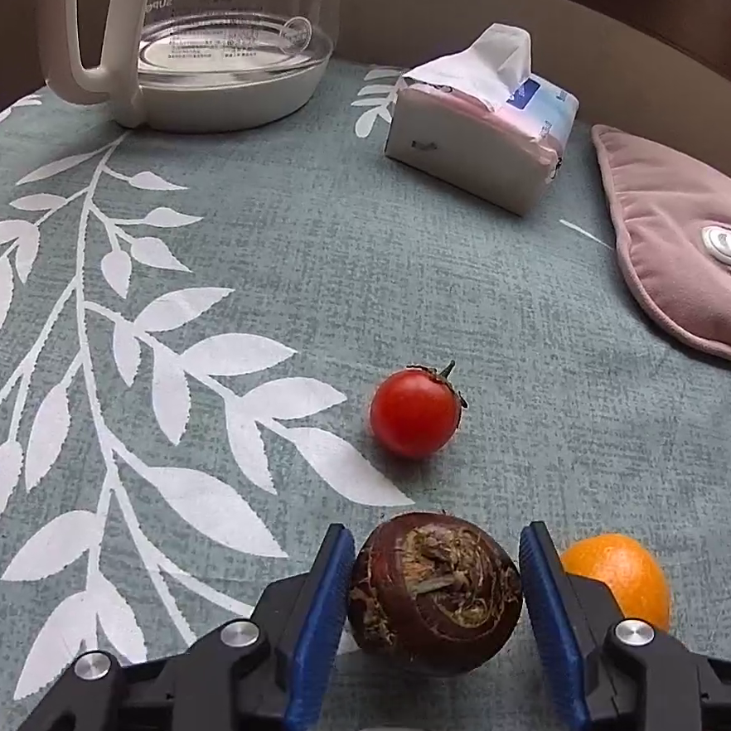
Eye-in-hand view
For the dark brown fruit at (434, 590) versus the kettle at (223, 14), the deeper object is the kettle.
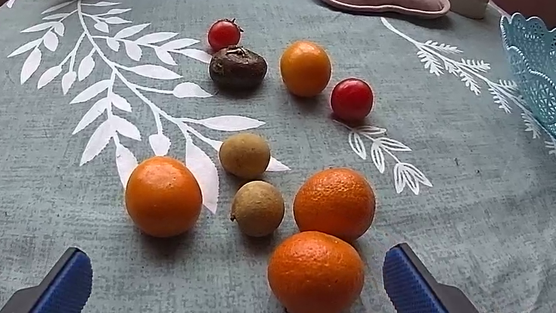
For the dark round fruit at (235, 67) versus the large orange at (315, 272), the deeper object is the dark round fruit.
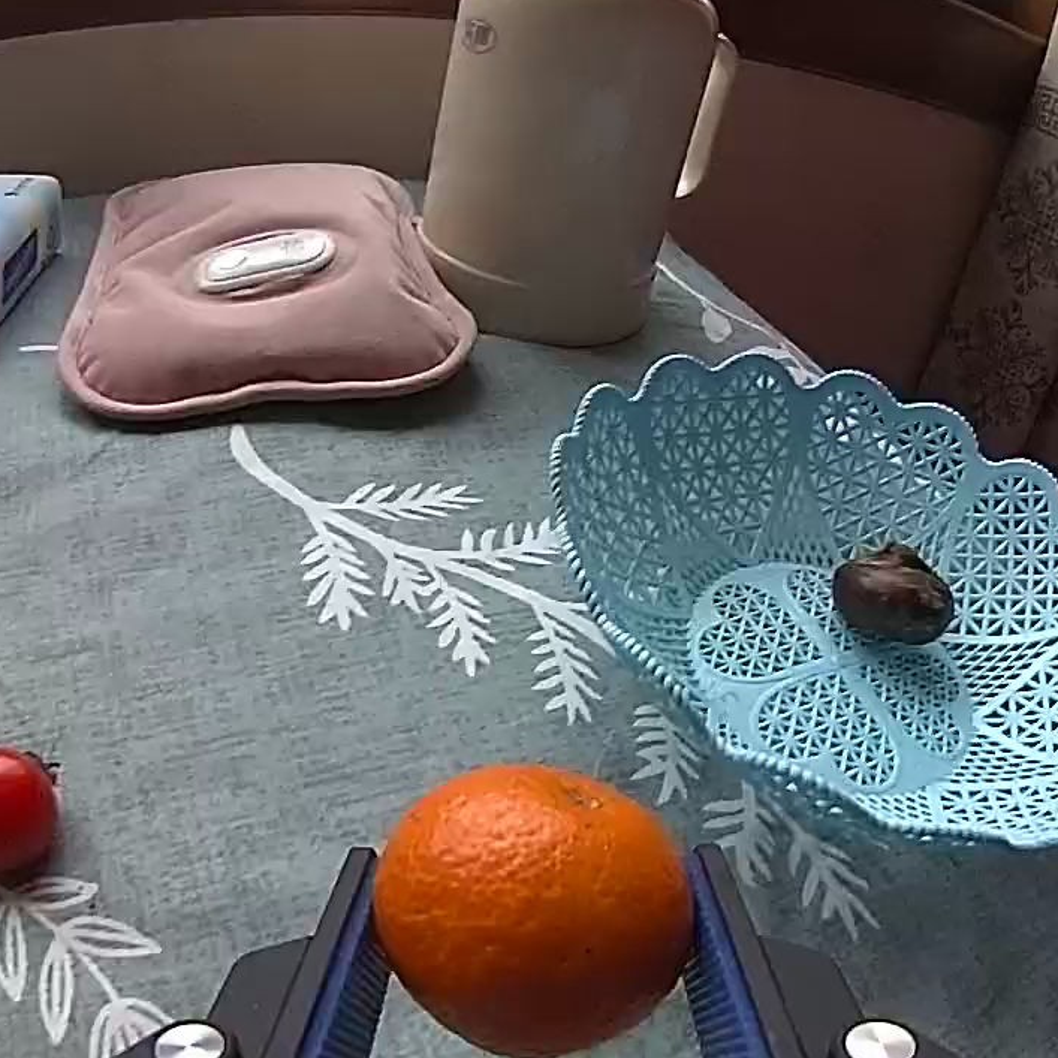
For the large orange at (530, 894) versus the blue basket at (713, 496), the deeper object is the blue basket.
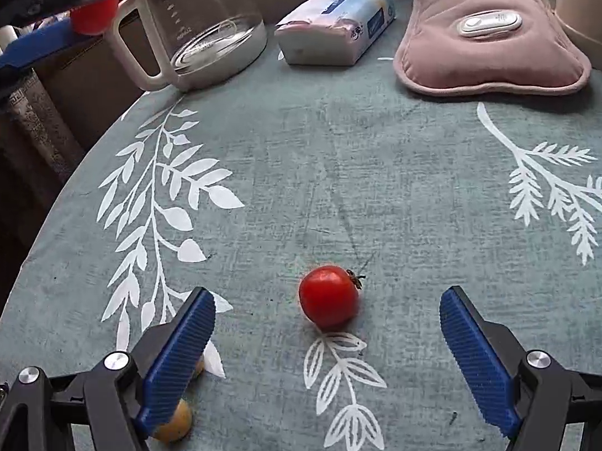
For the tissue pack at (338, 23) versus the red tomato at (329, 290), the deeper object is the tissue pack.
